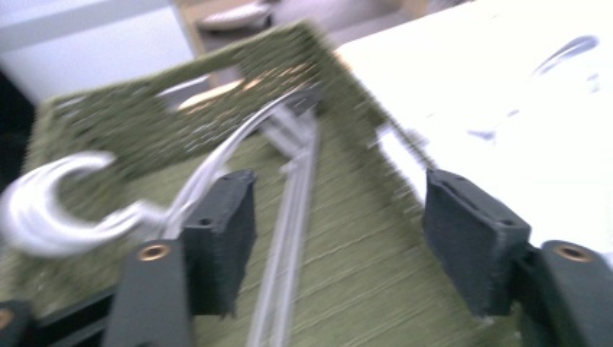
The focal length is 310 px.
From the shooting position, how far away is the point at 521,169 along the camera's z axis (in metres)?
0.31

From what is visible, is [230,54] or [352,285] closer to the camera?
[352,285]

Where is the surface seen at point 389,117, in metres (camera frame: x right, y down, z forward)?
(0.057, -0.039, 0.219)

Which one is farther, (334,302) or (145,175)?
(145,175)

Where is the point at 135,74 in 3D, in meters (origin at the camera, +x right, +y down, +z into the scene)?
(-0.704, -0.404, 1.275)

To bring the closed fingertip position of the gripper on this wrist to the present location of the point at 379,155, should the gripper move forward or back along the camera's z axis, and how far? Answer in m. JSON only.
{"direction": "forward", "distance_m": 0.148}

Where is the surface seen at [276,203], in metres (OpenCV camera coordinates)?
(-0.031, 0.030, 0.318)

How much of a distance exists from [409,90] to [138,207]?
0.34 meters

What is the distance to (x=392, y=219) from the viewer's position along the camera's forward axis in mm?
282

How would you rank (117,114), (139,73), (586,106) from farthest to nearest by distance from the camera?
(139,73) → (586,106) → (117,114)

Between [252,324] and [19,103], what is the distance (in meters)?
1.18

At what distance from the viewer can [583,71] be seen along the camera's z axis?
39.4 cm

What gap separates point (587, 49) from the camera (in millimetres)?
418

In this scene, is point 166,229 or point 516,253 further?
point 166,229

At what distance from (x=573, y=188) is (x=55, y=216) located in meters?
0.42

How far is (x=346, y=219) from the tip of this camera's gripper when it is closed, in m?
0.19

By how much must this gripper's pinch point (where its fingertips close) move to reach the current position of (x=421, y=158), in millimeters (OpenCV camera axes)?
(64, -17, 89)

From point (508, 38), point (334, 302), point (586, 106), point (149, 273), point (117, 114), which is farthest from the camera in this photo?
point (508, 38)

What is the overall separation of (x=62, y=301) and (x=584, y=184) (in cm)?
43.9

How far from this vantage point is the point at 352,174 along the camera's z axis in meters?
0.33

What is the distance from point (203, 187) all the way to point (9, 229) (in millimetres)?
119

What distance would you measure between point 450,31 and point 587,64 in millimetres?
187

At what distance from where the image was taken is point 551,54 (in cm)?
42.3

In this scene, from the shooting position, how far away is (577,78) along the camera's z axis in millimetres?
386

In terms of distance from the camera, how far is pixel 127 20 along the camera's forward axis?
1152 millimetres

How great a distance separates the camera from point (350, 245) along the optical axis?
0.28 metres

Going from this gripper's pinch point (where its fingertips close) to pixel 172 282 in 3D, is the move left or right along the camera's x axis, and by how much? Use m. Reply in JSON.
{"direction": "left", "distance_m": 0.035}
